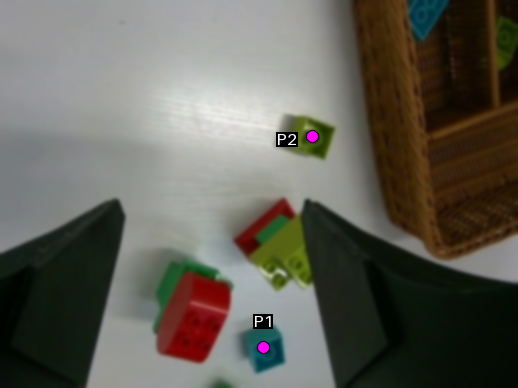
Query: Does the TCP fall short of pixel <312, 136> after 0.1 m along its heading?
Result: Yes.
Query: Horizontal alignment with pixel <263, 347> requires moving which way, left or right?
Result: right
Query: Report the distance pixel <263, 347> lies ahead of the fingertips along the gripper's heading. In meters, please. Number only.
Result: 0.008
